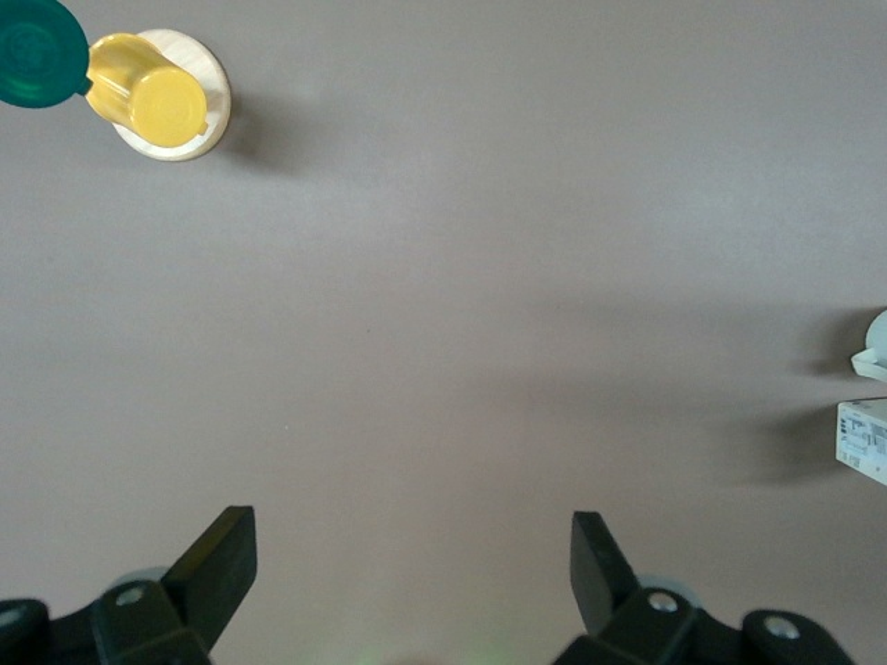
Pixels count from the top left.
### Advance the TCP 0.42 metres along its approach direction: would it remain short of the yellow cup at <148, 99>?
No.

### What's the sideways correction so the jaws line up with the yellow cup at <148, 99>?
0.23 metres to the left.

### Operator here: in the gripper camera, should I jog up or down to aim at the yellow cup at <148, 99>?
Up.

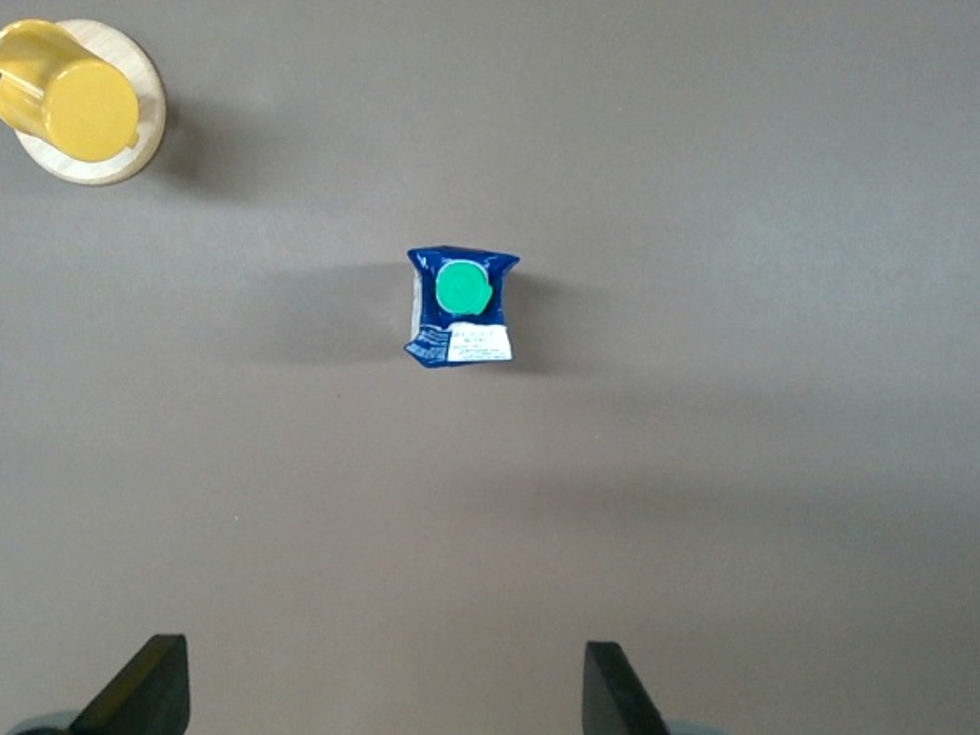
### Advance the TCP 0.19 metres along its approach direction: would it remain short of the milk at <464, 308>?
Yes.

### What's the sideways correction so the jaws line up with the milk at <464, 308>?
0.03 metres to the right.

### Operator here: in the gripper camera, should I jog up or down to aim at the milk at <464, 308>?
Up.

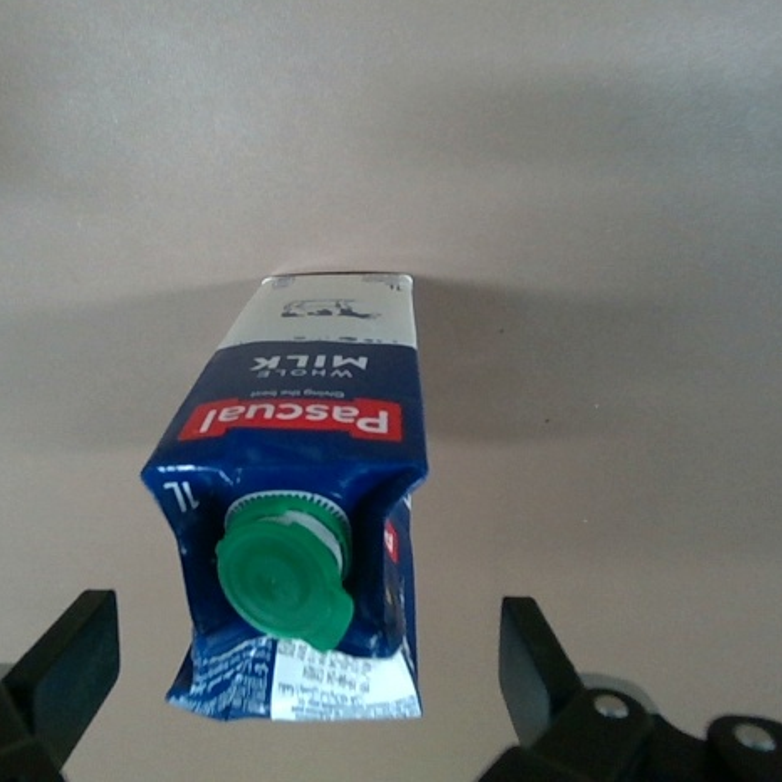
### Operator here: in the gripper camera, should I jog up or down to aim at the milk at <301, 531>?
Up.

